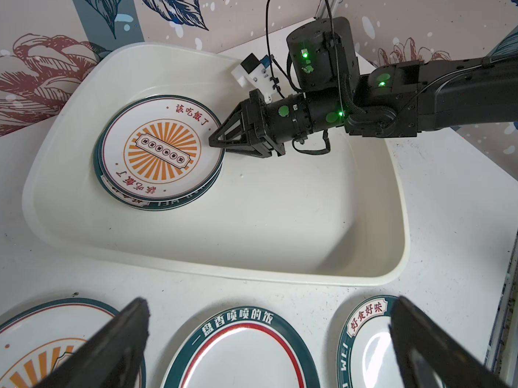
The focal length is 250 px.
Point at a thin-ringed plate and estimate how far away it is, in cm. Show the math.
Pixel: (244, 353)
Endpoints: (179, 349), (307, 349)
Apparent size = 307 - 179 = 128 px
Actual size ≈ 15.1 cm
Depth = focal length · actual size / apparent size = 250 · 15.1 / 128 = 29.5 cm
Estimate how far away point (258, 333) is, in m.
0.307
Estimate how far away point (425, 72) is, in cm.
26.3
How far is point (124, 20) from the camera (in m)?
0.408
